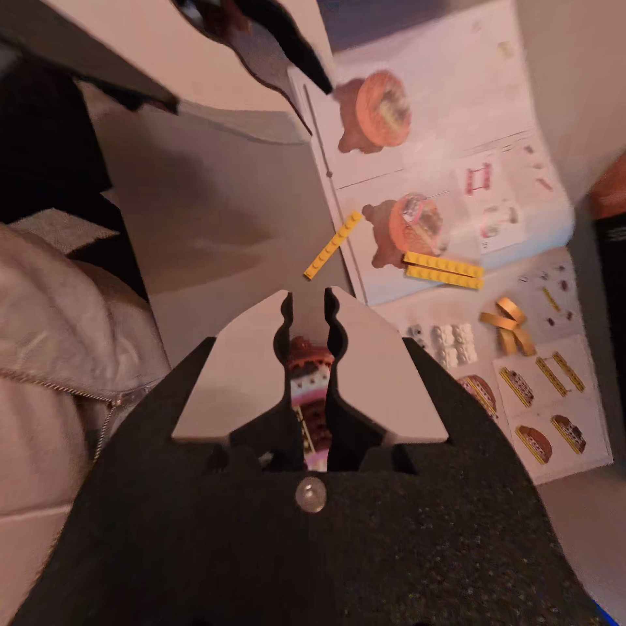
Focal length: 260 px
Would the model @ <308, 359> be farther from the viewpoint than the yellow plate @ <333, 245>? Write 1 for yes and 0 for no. 0
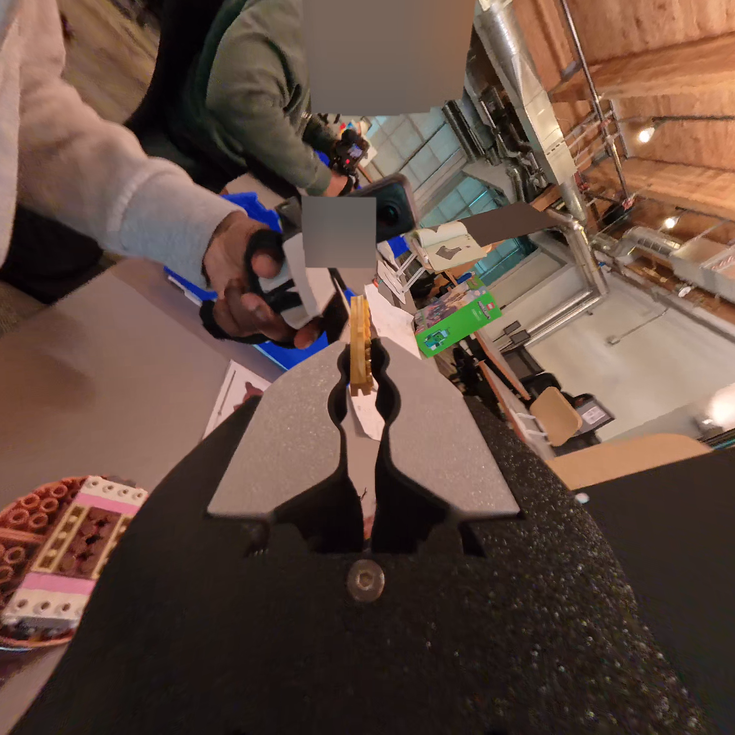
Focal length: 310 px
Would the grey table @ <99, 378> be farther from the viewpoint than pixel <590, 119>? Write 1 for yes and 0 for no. 0
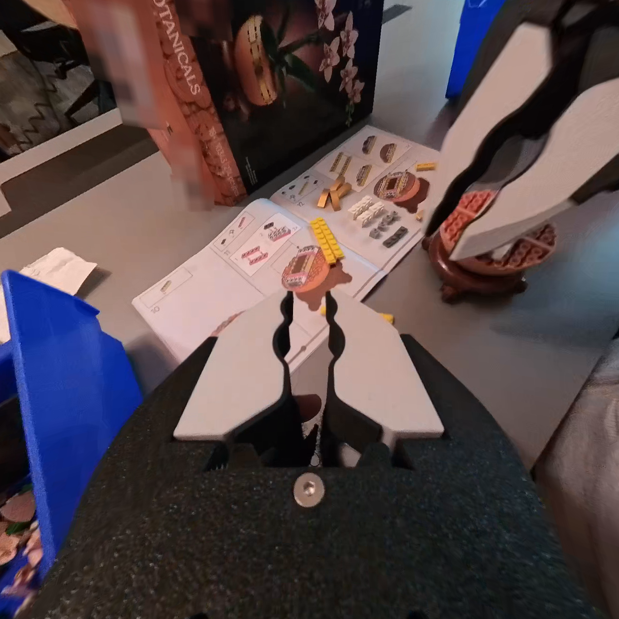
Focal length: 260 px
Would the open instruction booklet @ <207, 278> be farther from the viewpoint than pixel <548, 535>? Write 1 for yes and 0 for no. 1
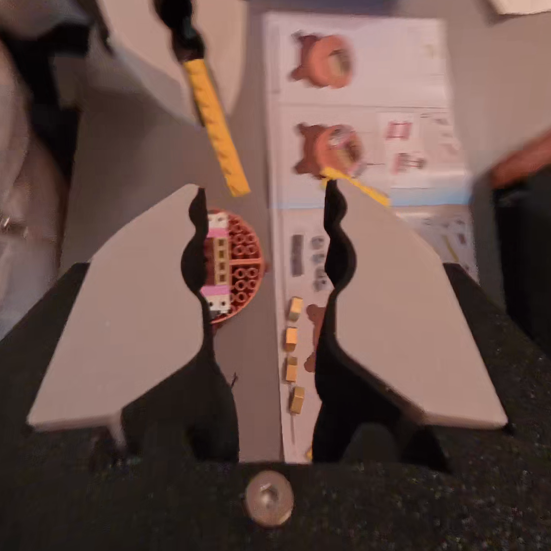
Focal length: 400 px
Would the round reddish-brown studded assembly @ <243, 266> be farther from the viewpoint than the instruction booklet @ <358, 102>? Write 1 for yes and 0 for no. 0
